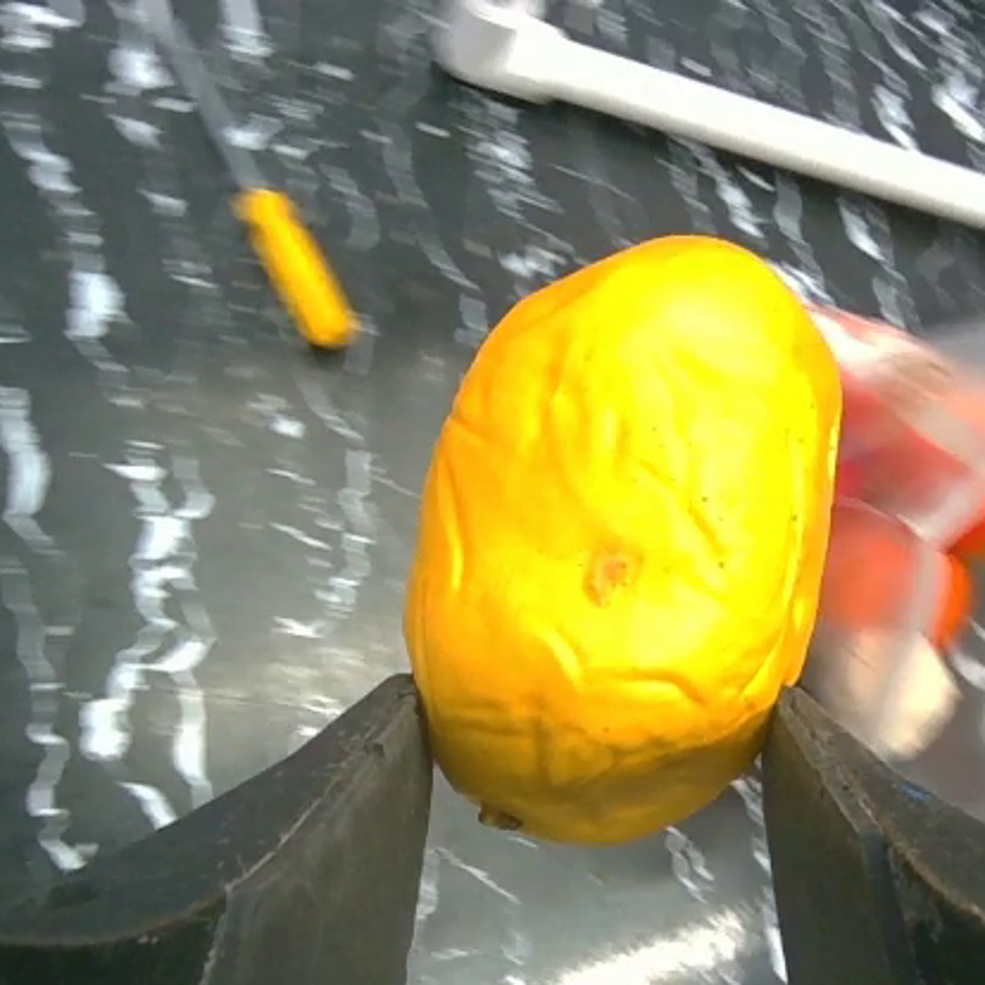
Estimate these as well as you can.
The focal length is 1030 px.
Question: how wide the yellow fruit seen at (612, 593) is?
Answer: Somewhere near 5 cm.

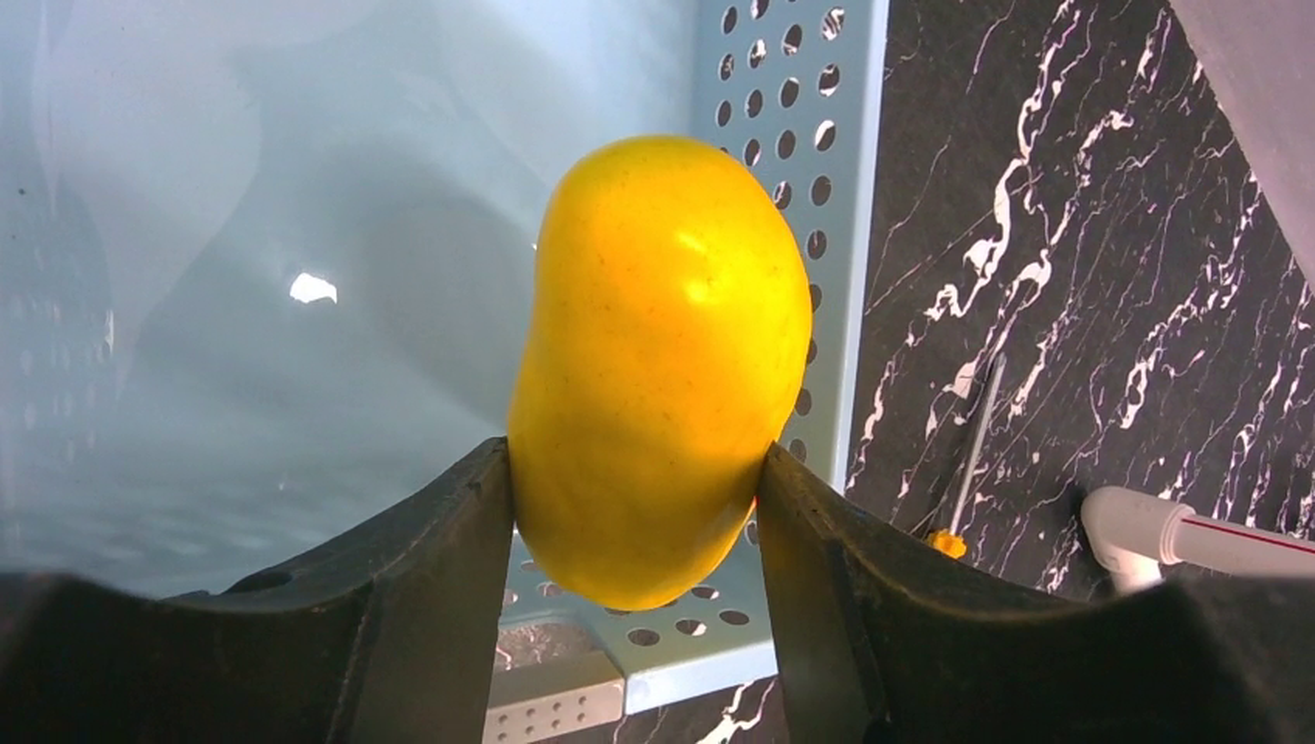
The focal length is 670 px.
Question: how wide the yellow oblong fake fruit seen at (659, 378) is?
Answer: Somewhere near 5 cm.

